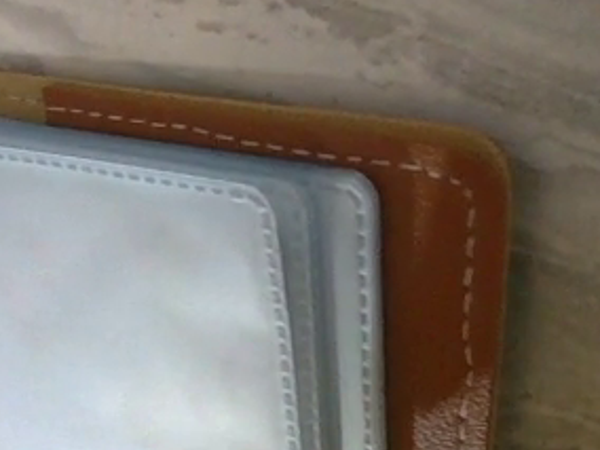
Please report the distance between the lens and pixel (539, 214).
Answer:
0.079 m
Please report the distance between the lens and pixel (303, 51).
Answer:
0.086 m
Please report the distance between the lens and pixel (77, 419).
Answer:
0.116 m
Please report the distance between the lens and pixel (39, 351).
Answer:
0.115 m
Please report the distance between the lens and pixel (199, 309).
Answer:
0.095 m
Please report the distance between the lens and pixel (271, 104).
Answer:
0.090 m
